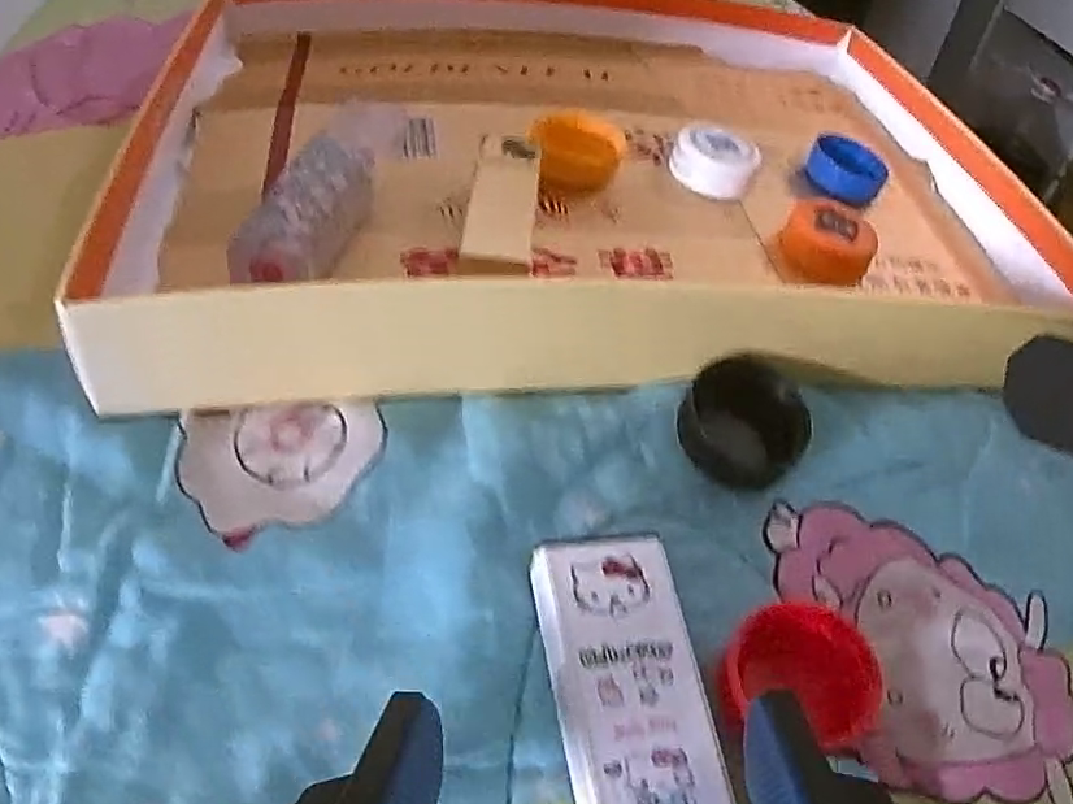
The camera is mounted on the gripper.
If this photo were cut into a left photo and a right photo, which one, right or left, would the white cap near (712, 157) mostly be missing from?
1: left
2: right
1: left
In pixel coordinates where y counts downward from the top row, which of the black cap near (741, 414) or the white cap near (712, 157) has the smaller y value?
1: the white cap
2: the black cap
1: the white cap
Moving the white cap near (712, 157) and the red cap near (806, 650) only sideways so that one eclipses the other as seen from the camera, which does the eclipsing, the white cap near (712, 157) or the red cap near (806, 650)?
1: the white cap
2: the red cap
2: the red cap
Suppose I mirror this picture across its horizontal axis. Would the white cap near (712, 157) then appear on the left or right?
1: left
2: right
2: right
